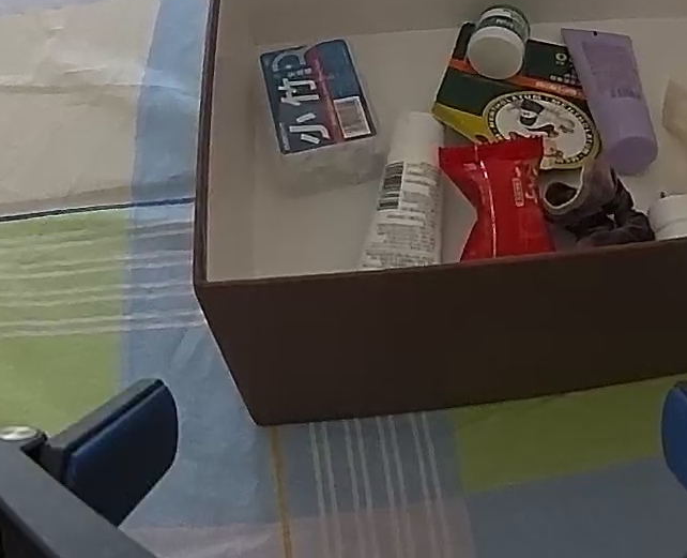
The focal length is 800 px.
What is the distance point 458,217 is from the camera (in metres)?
0.394

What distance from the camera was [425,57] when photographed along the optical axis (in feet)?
1.493

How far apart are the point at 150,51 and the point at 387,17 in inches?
5.92

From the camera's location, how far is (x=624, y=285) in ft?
0.853

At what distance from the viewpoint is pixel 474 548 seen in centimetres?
31.2

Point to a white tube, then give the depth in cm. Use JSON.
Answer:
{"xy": [407, 193], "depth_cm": 37.6}

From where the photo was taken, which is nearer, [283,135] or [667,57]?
[283,135]

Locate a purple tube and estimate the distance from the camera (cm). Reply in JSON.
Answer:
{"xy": [613, 96], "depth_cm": 40.2}

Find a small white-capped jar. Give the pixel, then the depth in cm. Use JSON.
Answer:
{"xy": [500, 39], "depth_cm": 41.8}

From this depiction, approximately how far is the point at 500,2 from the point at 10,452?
1.392 feet

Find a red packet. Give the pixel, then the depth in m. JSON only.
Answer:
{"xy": [503, 198], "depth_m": 0.360}

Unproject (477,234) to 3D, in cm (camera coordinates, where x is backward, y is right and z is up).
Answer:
(-36.7, 6.2, 2.1)

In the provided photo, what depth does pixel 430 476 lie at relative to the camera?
33.0 centimetres

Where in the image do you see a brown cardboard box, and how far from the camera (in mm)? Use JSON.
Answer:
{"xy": [575, 326], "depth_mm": 282}

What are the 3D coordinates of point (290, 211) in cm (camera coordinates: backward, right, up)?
(-40.3, -2.7, 3.4)

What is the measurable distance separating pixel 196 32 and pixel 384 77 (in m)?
0.129

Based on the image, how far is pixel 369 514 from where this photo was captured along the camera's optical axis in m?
0.323

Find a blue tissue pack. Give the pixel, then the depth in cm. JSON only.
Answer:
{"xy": [320, 114], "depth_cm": 39.8}

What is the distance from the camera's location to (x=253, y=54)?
1.502 feet

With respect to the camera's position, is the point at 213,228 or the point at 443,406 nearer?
the point at 213,228

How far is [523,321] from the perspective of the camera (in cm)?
27.4

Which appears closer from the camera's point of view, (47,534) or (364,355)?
(47,534)

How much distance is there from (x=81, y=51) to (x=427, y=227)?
265 millimetres
